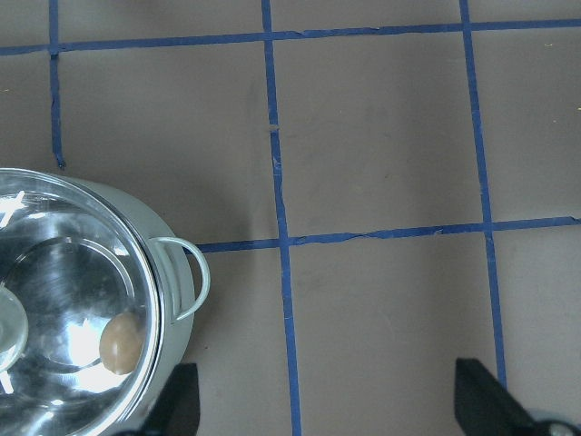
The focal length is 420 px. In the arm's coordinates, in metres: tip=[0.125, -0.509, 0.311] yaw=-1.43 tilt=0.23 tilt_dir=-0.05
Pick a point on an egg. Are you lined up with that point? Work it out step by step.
Egg: at (122, 338)
Spot straight below the gripper: (292, 302)
Offset right in the picture ≈ -0.160 m
Offset up in the picture ≈ -0.023 m
Picture right, in the arm's axes = (cos(yaw), sin(yaw)) = (cos(-1.43), sin(-1.43)) = (0.140, -0.990)
Picture up, in the arm's axes = (-sin(yaw), cos(yaw)) = (0.990, 0.140)
Move = offset right × picture right + offset up × picture up = -0.160 × (0.140, -0.990) + (-0.023) × (0.990, 0.140) = (-0.045, 0.155) m
Target = tip + move = (0.125, -0.509) + (-0.045, 0.155) = (0.080, -0.354) m
Length of the move = √((-0.045)² + 0.155²) = 0.161 m
Lined up (within 0.02 m)? 0.161 ≥ 0.02, so no
